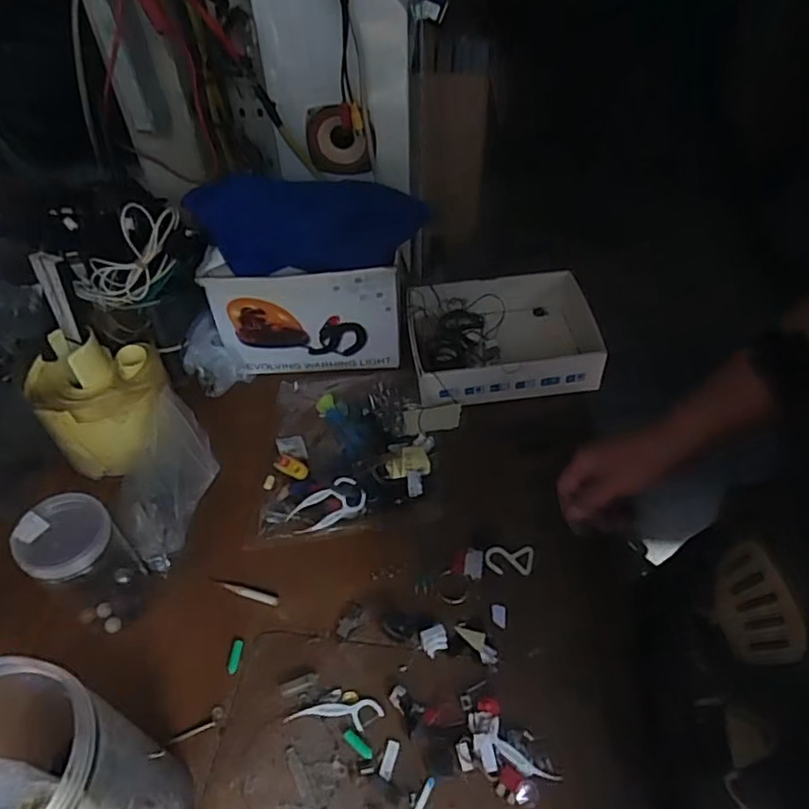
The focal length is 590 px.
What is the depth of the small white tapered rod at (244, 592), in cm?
52.3
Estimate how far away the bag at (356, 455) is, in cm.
61.0
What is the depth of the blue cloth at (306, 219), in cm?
61.3
